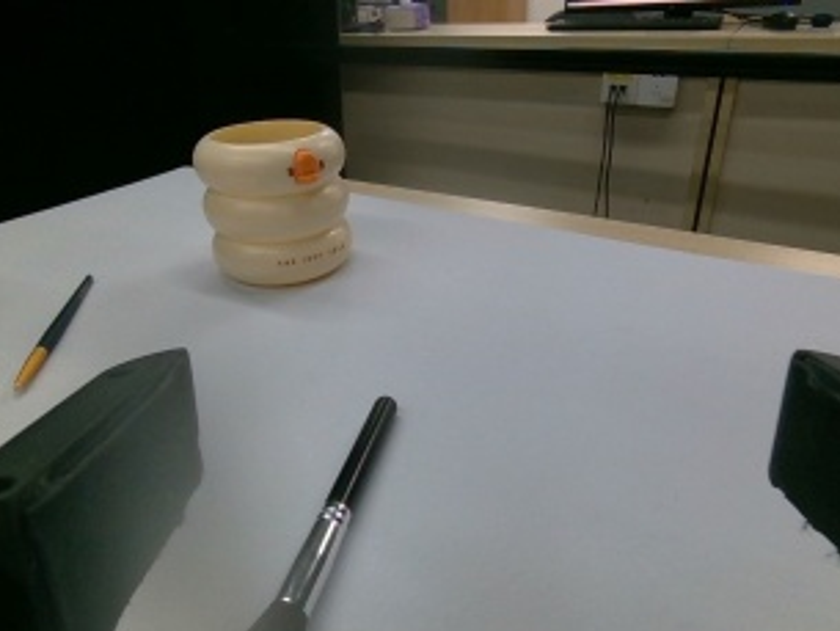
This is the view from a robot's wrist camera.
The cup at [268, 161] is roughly 99 millimetres across.
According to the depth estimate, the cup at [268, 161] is 374 millimetres from the camera.
